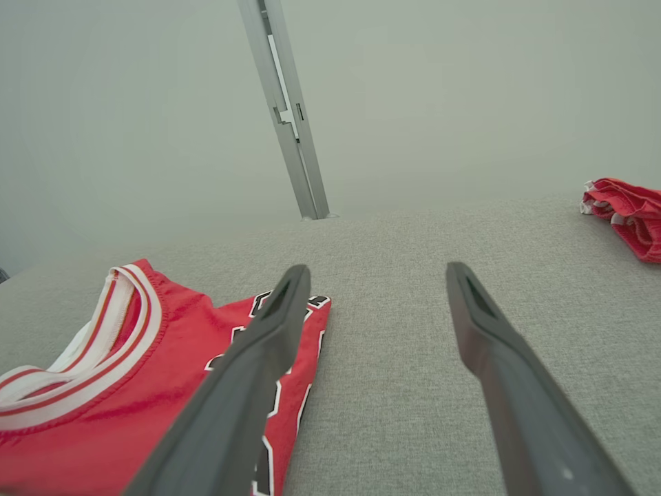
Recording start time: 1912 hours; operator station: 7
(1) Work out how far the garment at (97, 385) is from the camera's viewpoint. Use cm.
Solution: 24.1 centimetres.
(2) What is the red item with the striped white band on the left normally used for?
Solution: It looks like a piece of clothing, which is normally worn on the body.
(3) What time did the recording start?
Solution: 1912 hours
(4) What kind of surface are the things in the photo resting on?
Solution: They are resting on a plain grey surface with a speckled, fabric-like texture.
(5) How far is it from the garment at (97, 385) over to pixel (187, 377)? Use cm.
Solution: 5.9 centimetres.
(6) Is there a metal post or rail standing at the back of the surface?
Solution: Yes, a grey metal post or rail stands at the back.
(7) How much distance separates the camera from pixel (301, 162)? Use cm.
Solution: 81.0 centimetres.
